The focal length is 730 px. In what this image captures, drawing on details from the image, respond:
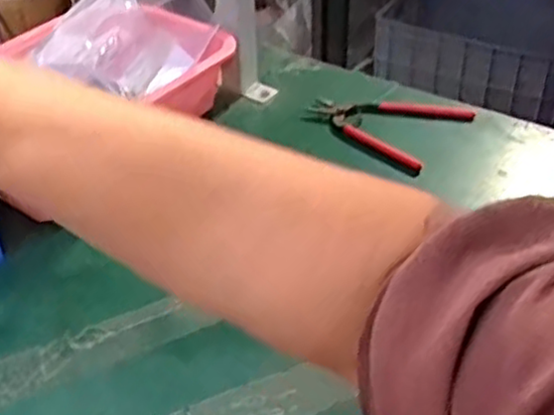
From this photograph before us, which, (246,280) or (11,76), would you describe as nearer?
(11,76)

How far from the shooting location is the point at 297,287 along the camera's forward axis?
293 millimetres

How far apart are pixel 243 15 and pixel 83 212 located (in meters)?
0.513

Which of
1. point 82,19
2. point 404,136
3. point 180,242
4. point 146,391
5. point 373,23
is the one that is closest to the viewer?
point 180,242

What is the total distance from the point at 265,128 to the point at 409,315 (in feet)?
1.714

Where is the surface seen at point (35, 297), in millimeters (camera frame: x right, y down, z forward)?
(-200, 74, 595)

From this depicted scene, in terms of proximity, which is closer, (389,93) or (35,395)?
(35,395)

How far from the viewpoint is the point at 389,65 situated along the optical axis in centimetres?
194.7

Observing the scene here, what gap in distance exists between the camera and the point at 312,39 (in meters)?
1.916

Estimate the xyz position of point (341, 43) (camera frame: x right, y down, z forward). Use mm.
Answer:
(164, -423, 1887)

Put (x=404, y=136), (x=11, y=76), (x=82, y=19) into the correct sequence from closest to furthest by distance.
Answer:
1. (x=11, y=76)
2. (x=82, y=19)
3. (x=404, y=136)

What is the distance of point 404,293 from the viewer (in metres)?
0.289

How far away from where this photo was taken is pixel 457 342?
0.878 ft

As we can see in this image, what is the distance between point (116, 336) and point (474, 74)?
1.436 meters

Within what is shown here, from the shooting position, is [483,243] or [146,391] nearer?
[483,243]

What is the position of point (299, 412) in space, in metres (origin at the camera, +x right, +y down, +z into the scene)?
(0.015, 0.139, 0.497)

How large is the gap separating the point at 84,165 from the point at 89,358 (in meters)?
0.318

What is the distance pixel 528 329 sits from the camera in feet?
0.850

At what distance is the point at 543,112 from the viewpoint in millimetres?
1715

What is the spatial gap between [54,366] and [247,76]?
15.49 inches

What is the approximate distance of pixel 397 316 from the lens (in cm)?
28.8

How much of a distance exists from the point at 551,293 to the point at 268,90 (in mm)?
572

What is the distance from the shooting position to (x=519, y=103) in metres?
1.799
